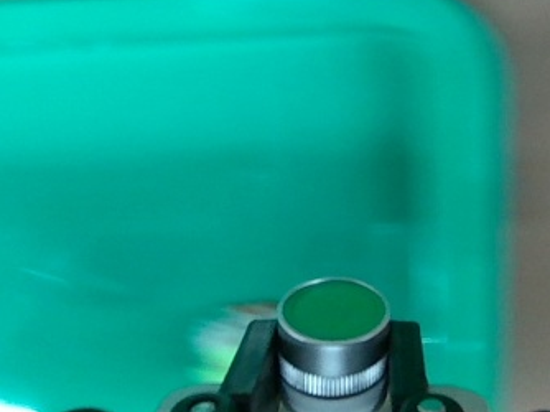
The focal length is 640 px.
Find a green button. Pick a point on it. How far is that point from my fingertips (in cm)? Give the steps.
Where the fingertips would meet: at (332, 358), depth ≈ 16.4 cm
Green button: at (336, 309), depth ≈ 14.3 cm
Forward = object depth - fingertip depth = 14.3 - 16.4 = -2.1 cm
Right of the fingertips ≈ 0.2 cm
Down from the fingertips ≈ -1.9 cm
Total distance = sqrt(forward^2 + right^2 + down^2) = sqrt((-2.1)^2 + 0.2^2 + (-1.9)^2) = 2.8 cm
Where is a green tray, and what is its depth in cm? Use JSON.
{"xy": [79, 175], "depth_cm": 26.2}
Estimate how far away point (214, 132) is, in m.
0.25
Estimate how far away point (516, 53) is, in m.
0.24
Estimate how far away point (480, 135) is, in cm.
23.3
